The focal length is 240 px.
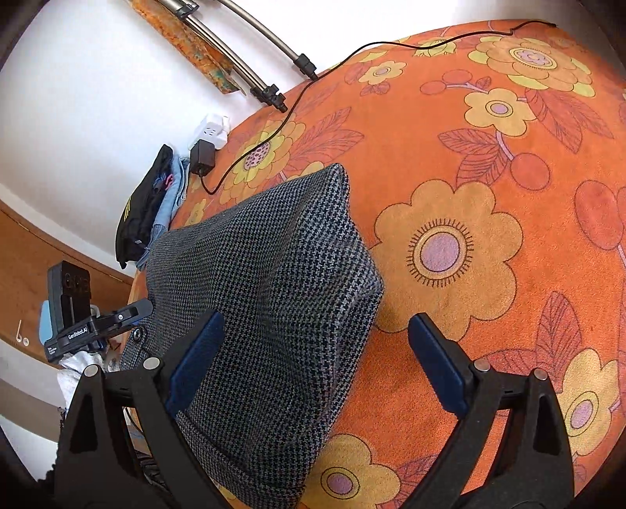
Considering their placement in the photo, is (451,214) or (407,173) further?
(407,173)

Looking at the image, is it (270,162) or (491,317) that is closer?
(491,317)

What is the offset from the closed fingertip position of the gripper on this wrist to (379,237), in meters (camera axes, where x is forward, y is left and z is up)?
(0.028, -0.042, 0.042)

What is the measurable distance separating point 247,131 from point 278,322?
0.415 meters

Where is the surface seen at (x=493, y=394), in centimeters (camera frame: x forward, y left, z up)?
(4.6, -5.4, -4.4)

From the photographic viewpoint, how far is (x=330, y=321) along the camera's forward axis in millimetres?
92

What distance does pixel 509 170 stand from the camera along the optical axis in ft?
0.379

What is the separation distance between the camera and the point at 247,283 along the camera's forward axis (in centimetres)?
13.2

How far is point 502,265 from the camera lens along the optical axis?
10.2 cm

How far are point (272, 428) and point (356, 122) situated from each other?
0.265m

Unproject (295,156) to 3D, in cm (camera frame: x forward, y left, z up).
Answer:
(26.3, 2.2, 10.4)

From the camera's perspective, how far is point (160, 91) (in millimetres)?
363

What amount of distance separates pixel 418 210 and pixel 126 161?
80.0cm

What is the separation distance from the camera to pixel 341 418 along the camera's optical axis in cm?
11.8

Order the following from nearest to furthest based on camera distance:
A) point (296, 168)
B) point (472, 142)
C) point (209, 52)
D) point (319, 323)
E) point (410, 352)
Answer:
1. point (319, 323)
2. point (410, 352)
3. point (472, 142)
4. point (296, 168)
5. point (209, 52)

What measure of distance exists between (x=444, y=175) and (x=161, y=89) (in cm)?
55.6

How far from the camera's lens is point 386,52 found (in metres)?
0.269

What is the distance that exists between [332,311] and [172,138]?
61.6cm

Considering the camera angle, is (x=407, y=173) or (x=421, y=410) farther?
(x=407, y=173)

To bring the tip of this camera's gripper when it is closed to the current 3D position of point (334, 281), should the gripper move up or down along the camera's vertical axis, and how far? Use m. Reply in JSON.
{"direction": "up", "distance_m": 0.022}

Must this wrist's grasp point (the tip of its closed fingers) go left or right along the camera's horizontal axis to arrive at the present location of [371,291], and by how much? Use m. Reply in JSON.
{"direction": "right", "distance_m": 0.025}

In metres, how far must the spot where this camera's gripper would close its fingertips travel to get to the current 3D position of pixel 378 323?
0.038

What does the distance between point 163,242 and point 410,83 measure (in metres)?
0.325

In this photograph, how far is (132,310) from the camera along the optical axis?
0.606 feet

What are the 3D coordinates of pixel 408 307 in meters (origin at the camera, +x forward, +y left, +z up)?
(0.127, -0.053, -0.035)

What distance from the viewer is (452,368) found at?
0.213ft

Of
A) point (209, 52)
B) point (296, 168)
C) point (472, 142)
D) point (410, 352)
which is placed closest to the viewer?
point (410, 352)
